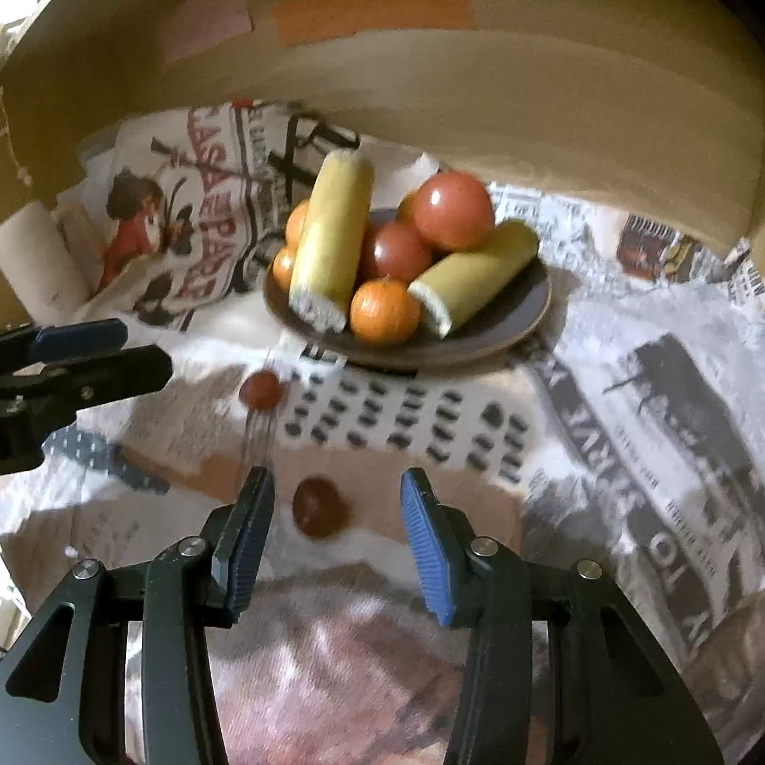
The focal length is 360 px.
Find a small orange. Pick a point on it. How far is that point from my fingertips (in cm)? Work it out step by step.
Where the fingertips would meet: at (338, 489), depth ≈ 12.9 cm
Small orange: at (385, 312), depth ≈ 18.0 cm
Forward = object depth - fingertip depth = 18.0 - 12.9 = 5.1 cm
Right of the fingertips ≈ 2.4 cm
Down from the fingertips ≈ -7.6 cm
Straight-line distance = sqrt(forward^2 + right^2 + down^2) = sqrt(5.1^2 + 2.4^2 + (-7.6)^2) = 9.5 cm
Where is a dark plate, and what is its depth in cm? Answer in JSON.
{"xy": [519, 306], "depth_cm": 19.6}
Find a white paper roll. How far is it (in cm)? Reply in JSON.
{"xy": [36, 282], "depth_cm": 28.5}
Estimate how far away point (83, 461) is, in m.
0.170
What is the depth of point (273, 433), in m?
0.177
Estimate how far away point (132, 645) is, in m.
0.103
